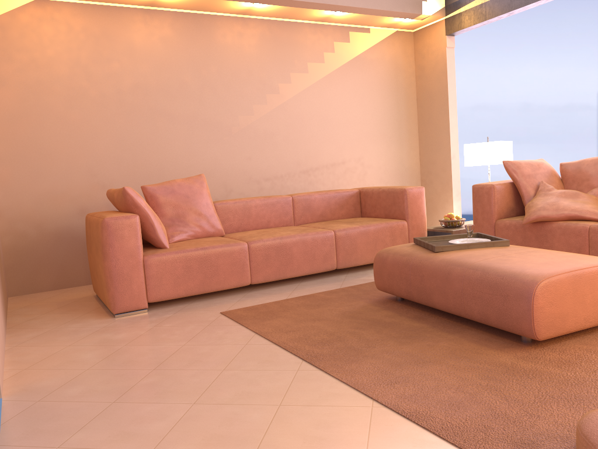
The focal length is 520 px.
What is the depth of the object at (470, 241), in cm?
309.7
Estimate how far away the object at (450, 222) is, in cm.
470.4
